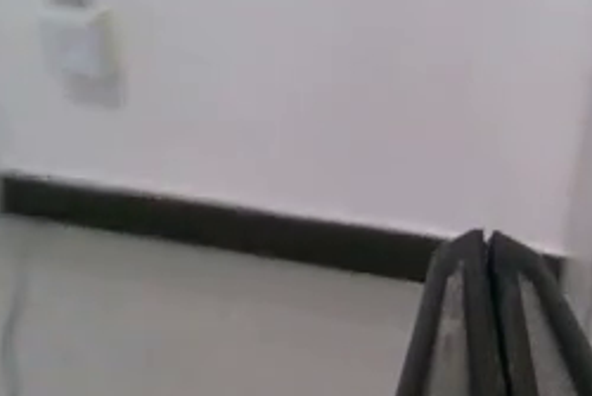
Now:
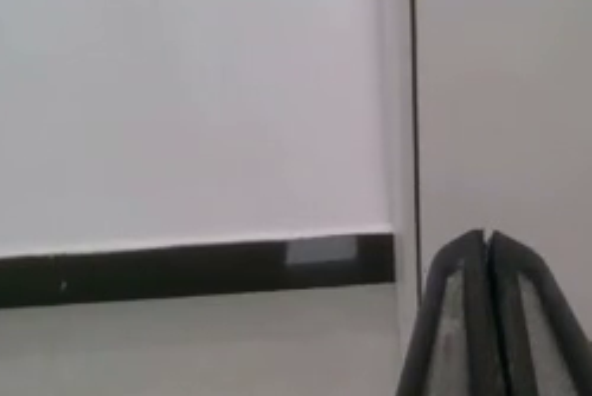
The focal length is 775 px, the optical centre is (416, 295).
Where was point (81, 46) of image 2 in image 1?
[325, 24]
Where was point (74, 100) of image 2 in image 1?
[306, 73]
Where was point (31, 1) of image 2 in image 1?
out of view
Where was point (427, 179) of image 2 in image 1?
out of view
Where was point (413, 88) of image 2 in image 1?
out of view
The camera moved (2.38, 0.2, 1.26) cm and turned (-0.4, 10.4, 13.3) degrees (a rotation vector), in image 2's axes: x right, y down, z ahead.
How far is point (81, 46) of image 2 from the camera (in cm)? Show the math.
In image 1: (325, 24)
Lens distortion: small
With the camera's turn undone = (325, 24) rotated by (0.4, -10.4, -13.3) degrees = (114, 52)
Shift in x = 114 − 81 = 33 px
Pixels from centre = 114 − 416 = -302 px
Depth = (focal length × move right − pixels from centre × move ahead) ÷ shift = (775 × 2.38 − (-302) × 1.26) ÷ 33 = (1844.5 − (-380.52)) ÷ 33 = 2225.02 ÷ 33 = 67.4 cm
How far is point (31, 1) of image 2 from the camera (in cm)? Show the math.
In image 1: out of view, so can't triangulate
Depth by eye ≈ 64.6 cm
